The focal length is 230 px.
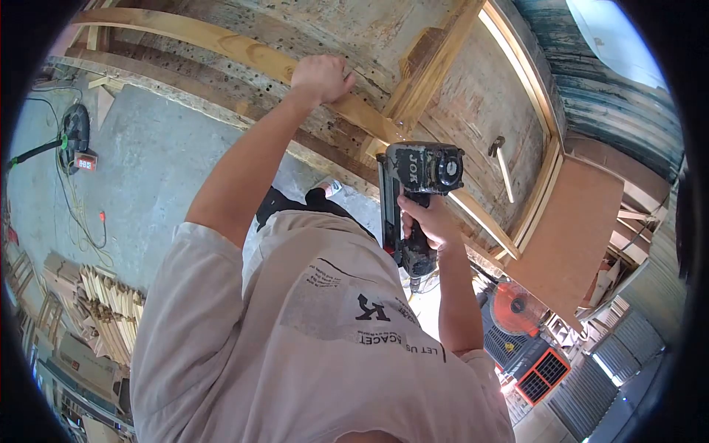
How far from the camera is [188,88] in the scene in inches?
11.02

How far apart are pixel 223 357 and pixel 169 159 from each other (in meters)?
1.221

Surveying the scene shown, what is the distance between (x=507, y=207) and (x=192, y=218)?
3.668 feet

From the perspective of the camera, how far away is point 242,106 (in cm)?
35.1

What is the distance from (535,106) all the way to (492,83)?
1.167 ft

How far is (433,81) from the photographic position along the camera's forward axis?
0.404 m

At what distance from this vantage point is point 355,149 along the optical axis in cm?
51.5

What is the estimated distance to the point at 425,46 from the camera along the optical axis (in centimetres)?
40.3

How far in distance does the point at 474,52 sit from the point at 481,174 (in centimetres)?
45.1

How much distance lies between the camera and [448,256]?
0.347 m

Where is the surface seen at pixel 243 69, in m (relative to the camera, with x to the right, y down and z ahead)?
(-0.219, -0.328, 0.347)

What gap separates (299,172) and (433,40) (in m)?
0.955

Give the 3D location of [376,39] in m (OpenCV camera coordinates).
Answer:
(0.067, -0.457, 0.404)

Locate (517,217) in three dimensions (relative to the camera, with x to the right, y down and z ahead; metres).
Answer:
(0.868, -0.054, 0.927)

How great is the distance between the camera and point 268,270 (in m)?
0.257

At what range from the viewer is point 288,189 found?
3.944 ft

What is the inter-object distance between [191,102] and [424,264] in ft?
1.871

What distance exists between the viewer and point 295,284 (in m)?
0.248
